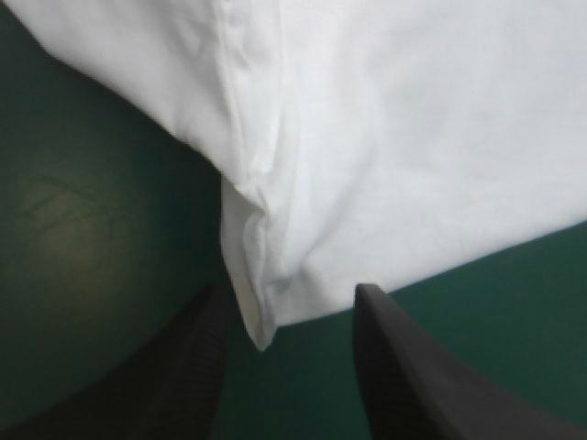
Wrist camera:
depth of point <307, 78>
[cm] A rough figure will do. Write numbers in words. Fifteen centimetres.
Checking: how far is point <574, 33> from my camera right now? [cm] A rough figure will do. Write numbers in words. Sixteen centimetres.
How much distance separates the camera from point <353, 205>? [cm] A rough figure will do. Write numbers in words. Sixteen centimetres.
Which sits in front relative to the camera, point <71, 289> or point <291, 77>? Point <291, 77>.
Tell me the distance from the viewpoint to point <108, 280>. [cm] A rough figure will do. Write numbers in words. Sixteen centimetres.
Where along the depth axis is point <15, 306>, counting from the camera? [cm] A rough figure will do. Write numbers in words. Sixteen centimetres.
Now find how far point <353, 205> is from point <108, 280>. [cm] A rough figure will do. Write numbers in words. Nine centimetres.
